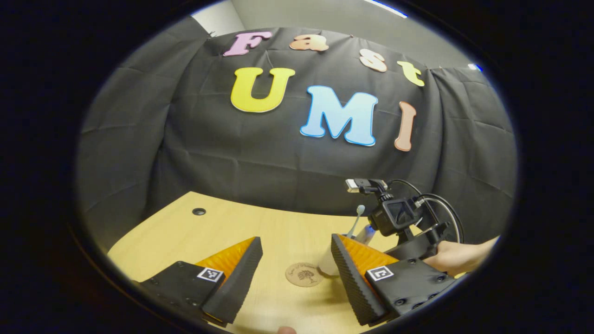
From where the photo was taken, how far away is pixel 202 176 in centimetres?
77.8

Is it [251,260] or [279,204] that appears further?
[279,204]

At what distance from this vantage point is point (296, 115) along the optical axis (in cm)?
73.2

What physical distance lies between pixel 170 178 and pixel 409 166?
1655mm

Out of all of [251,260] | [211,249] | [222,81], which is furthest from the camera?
[222,81]

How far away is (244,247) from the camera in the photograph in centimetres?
11.4

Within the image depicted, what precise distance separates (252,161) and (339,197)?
536 millimetres

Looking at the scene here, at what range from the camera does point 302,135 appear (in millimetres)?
748

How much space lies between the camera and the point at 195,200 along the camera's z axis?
0.59m

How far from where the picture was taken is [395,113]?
28.15 inches

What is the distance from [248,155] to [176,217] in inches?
19.94

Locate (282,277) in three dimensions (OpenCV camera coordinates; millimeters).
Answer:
(-37, 303, 279)

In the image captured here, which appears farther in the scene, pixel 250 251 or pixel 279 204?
pixel 279 204

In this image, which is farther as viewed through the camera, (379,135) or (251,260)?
(379,135)

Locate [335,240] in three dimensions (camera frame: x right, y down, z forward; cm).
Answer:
(3.8, 7.7, 12.9)

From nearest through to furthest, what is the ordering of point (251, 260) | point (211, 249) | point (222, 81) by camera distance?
point (251, 260)
point (211, 249)
point (222, 81)

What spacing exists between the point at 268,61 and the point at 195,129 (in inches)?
26.19

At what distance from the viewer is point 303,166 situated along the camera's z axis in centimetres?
77.5

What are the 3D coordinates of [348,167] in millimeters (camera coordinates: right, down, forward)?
(277, -20, 771)

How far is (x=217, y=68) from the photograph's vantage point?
64.9 cm

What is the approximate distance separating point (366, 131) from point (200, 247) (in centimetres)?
94.8

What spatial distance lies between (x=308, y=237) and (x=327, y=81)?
89.4cm

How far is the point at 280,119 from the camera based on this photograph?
734 mm
